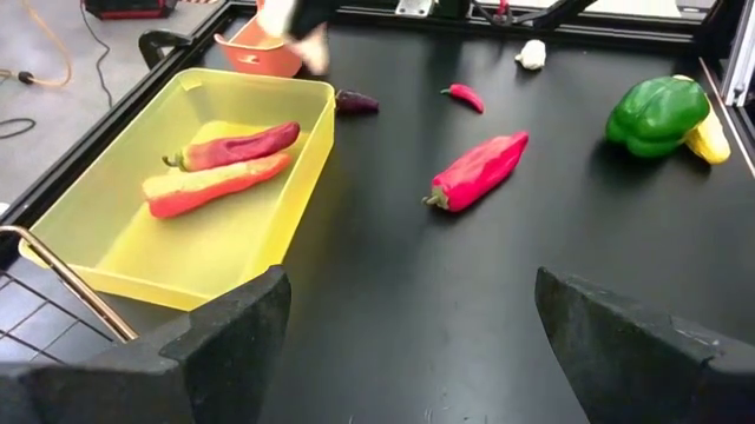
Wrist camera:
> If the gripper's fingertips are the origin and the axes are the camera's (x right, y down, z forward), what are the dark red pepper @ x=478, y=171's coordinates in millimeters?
(85, -62, 262)
